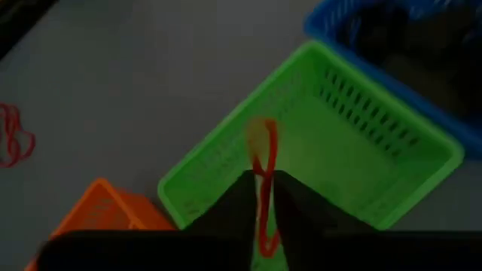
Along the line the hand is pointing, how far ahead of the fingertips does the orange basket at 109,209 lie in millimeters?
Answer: About 77 mm.
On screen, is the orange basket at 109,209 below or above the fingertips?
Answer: Below.
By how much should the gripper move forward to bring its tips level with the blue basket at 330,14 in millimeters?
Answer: About 105 mm.
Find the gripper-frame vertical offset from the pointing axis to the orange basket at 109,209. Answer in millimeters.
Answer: Down by 75 mm.
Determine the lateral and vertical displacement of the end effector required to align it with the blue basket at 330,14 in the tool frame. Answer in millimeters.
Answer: Right by 53 mm / up by 77 mm.
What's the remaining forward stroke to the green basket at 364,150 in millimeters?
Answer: About 81 mm.
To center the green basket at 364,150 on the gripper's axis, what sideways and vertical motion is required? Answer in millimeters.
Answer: Right by 84 mm / down by 21 mm.
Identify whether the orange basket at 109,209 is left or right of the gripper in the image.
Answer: Left.
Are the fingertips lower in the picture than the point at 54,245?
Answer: No.
